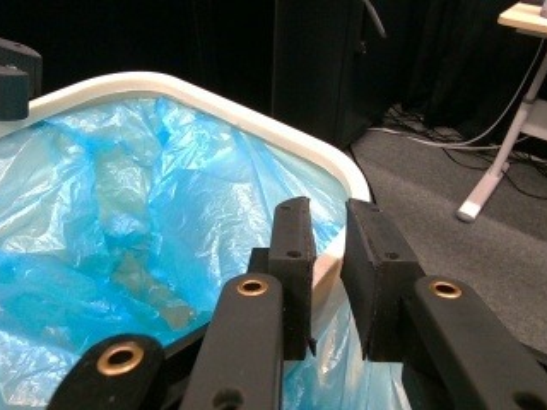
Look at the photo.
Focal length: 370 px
For this image, is the point at (x=152, y=86) less than 1.3 feet away from the camera? -> Yes
between the point at (x=433, y=265) and the point at (x=424, y=282) which is further from camera -> The point at (x=433, y=265)
Is the point at (x=276, y=161) at less than 0.4 feet from the camera? -> No
Can you measure the point at (x=433, y=265) to the point at (x=508, y=204)? -> Around 1.7 feet
Measure how much further back the point at (x=402, y=140) is relative to the point at (x=508, y=204). -> Around 1.2 feet
Find the depth of the point at (x=183, y=24). -> Around 4.5 feet
Straight-line distance, the point at (x=424, y=282) to the point at (x=276, y=161)? -> Around 0.4 feet
